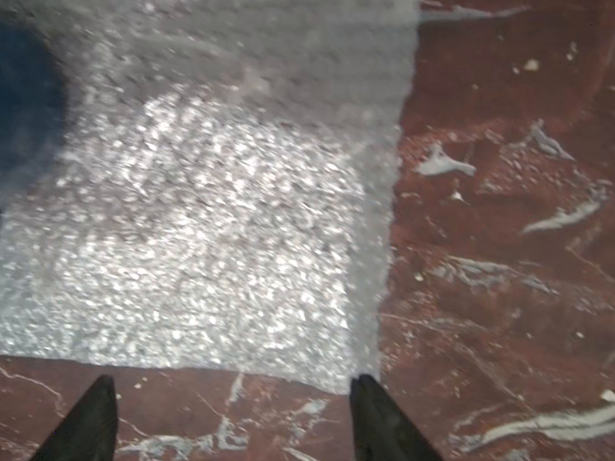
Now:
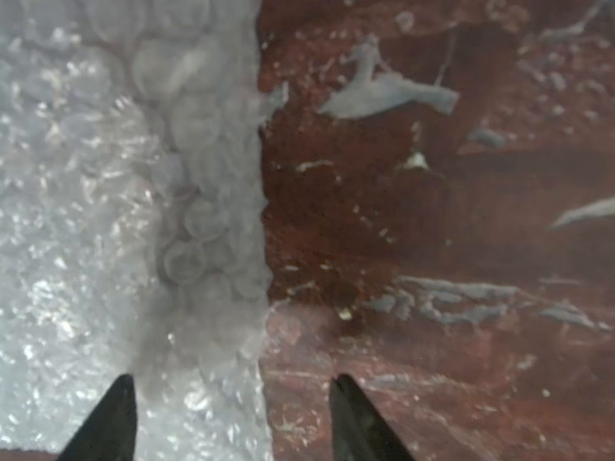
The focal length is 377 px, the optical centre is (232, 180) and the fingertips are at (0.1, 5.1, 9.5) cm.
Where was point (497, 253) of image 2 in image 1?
[496, 246]
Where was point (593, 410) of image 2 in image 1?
[556, 349]
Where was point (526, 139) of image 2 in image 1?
[506, 189]
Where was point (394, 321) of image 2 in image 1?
[445, 283]
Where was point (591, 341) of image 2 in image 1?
[549, 301]
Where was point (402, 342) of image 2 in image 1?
[448, 297]
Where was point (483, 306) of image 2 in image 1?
[491, 276]
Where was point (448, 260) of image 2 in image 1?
[472, 248]
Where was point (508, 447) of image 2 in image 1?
[511, 376]
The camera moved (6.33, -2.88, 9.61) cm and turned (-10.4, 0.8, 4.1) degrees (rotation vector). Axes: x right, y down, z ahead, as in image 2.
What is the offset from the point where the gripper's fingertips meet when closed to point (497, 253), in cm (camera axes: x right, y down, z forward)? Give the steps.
Match in image 1: (496, 246)
Lens distortion: small
With the camera's turn undone = (496, 246) rotated by (10.4, -0.8, -4.1) degrees = (487, 158)
Disparity in y = 158 - 253 = -95 px
Pixels from centre = 158 - 180 = -22 px
Depth = (focal length · move down - pixels from centre · move ahead) / disparity = (377 · (-2.88) - (-22) · 9.61) / (-95) = (-1085.76 - (-211.42)) / (-95) = -874.34 / (-95) = 9.2 cm
Right of the camera = (x - centre x) · depth / focal length = (497 - 232) · 9.2 / 377 = 6.5 cm
Down from the camera = (y - centre y) · depth / focal length = (253 - 180) · 9.2 / 377 = 1.8 cm
From the fingertips = (right, down, depth) - fingertips = (6.5, 1.8, 9.2) - (0.1, 5.1, 9.5) = (6.4, -3.3, -0.3) cm
Between the fingers? no
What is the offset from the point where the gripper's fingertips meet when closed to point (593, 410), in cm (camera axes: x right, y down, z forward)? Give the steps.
Match in image 1: (556, 349)
Lens distortion: small
With the camera's turn undone = (556, 349) rotated by (10.4, -0.8, -4.1) degrees = (538, 250)
Disparity in y = 250 - 410 = -160 px
Pixels from centre = 250 - 180 = 70 px
Depth = (focal length · move down - pixels from centre · move ahead) / disparity = (377 · (-2.88) - 70 · 9.61) / (-160) = (-1085.76 - 672.7) / (-160) = -1758.46 / (-160) = 11.0 cm
Right of the camera ≈ 10.6 cm
Down from the camera ≈ 6.3 cm
From the fingertips = (right, down, depth) - fingertips = (10.6, 6.3, 11.0) - (0.1, 5.1, 9.5) = (10.5, 1.2, 1.5) cm
Between the fingers? no
